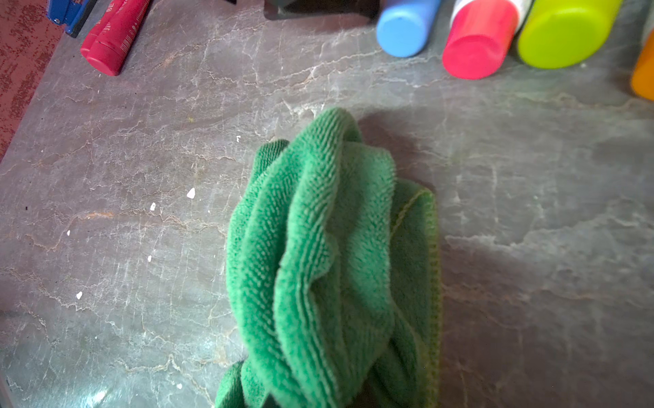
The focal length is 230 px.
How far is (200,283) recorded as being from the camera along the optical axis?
16.8 cm

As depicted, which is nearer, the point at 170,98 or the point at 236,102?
the point at 236,102

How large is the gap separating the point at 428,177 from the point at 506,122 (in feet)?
0.145

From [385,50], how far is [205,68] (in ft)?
0.591

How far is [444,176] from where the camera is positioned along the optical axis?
0.394ft

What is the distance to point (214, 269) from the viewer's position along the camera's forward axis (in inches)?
6.54

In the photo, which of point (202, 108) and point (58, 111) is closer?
point (202, 108)

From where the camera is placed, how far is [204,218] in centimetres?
18.2

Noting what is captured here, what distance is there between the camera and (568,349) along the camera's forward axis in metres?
0.089

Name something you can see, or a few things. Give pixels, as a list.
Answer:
- bunched green cloth (329,264)

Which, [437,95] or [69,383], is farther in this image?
[69,383]

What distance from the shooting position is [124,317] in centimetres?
19.2

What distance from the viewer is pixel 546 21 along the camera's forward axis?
0.311 feet

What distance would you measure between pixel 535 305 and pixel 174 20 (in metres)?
0.403

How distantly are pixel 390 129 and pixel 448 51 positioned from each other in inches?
1.72

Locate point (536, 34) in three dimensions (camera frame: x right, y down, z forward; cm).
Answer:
(9.3, -6.8, 10.0)

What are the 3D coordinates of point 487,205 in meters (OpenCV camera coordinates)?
(0.079, 0.002, 0.110)

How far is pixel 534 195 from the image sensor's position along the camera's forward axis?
0.104 metres
